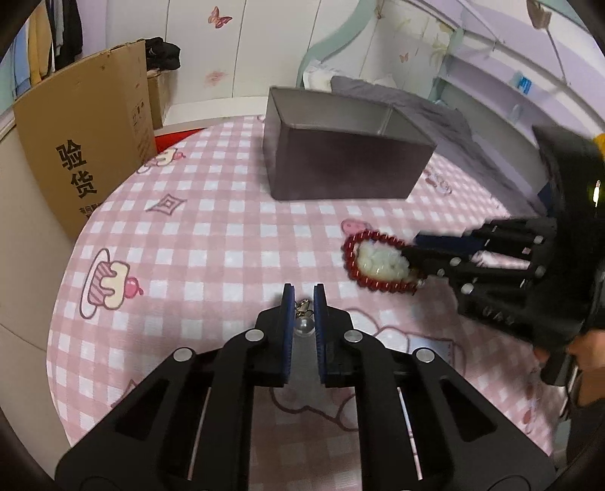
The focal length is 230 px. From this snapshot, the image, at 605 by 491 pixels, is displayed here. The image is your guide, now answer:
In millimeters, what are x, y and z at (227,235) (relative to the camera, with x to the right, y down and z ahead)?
(-53, 2, 156)

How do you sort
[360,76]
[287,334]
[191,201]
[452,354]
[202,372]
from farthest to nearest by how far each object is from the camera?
[360,76] > [191,201] > [452,354] > [287,334] > [202,372]

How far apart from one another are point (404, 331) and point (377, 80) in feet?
5.398

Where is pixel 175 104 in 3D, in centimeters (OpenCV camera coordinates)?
(-71.4, -71.2, 101.3)

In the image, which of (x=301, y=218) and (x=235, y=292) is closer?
(x=235, y=292)

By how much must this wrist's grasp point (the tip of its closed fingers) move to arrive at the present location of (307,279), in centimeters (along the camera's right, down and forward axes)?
(0.2, -0.5, 1.6)

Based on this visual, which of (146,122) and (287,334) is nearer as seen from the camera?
(287,334)

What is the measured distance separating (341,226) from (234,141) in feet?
0.493

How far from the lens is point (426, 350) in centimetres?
6.5

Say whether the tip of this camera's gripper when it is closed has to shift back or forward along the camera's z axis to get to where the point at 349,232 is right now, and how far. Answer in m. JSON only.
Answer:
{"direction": "forward", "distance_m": 0.049}

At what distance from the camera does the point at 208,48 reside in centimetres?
85.2

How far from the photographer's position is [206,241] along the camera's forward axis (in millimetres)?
149

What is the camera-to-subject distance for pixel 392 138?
16.0 centimetres

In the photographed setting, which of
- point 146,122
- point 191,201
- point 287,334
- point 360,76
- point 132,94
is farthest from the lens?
point 360,76

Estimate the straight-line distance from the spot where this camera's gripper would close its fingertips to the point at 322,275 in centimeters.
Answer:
2.5

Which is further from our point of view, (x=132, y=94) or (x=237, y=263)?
(x=132, y=94)

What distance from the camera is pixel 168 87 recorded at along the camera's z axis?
877 millimetres

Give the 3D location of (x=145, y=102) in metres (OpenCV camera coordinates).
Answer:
(-0.574, -0.473, 0.604)

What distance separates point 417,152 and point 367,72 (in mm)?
1485

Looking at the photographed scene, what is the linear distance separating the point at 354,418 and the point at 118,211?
0.221 meters

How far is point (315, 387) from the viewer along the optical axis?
0.104m

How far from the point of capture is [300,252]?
159 millimetres

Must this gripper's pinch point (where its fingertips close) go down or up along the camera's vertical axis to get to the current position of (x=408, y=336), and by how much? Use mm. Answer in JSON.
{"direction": "down", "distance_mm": 33}

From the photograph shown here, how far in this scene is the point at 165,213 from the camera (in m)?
0.156

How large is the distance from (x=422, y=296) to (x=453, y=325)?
3.6cm

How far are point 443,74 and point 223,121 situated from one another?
5.593 feet

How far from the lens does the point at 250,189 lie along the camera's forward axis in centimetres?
19.0
